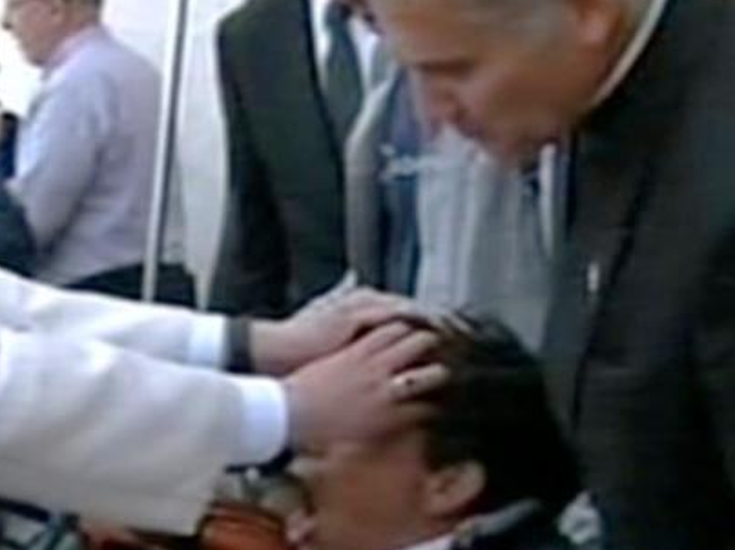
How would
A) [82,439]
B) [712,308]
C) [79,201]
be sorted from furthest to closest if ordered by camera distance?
[79,201] > [82,439] > [712,308]

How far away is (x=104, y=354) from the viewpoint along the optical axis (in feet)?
8.01

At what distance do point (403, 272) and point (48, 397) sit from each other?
2.44 ft

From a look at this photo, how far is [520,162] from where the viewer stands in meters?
2.15

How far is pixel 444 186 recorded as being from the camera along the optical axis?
2.85 metres

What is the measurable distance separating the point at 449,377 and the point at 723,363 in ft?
1.73

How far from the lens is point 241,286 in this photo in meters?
3.63

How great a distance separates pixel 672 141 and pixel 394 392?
50 cm

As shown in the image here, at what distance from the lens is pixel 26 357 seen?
94.2 inches

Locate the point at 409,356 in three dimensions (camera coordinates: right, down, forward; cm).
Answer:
(4, 7, 241)

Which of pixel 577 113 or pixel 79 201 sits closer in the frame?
pixel 577 113

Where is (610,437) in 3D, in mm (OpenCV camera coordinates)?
(169, 114, 2024)

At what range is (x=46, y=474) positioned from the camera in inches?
95.0

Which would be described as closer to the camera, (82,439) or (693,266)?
(693,266)

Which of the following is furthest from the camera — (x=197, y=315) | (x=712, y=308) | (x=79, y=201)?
(x=79, y=201)

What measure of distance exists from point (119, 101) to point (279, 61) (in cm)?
237

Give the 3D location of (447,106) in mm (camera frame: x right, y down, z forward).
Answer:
(57, -120, 2054)

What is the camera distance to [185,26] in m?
5.82

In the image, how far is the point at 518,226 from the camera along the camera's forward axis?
2701 millimetres

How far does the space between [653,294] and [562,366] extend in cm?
16

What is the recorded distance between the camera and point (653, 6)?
2.00 meters

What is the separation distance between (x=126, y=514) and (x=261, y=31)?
123cm

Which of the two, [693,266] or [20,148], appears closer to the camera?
[693,266]
